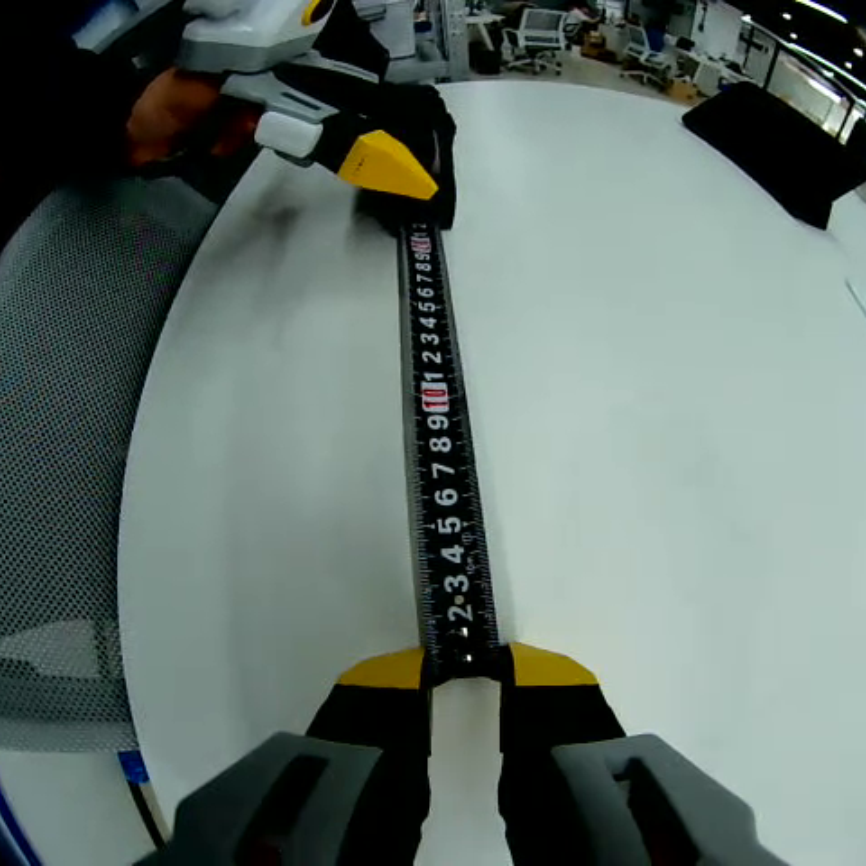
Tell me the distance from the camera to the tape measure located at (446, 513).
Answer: 12.3 cm.
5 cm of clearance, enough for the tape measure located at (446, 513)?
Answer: Yes.
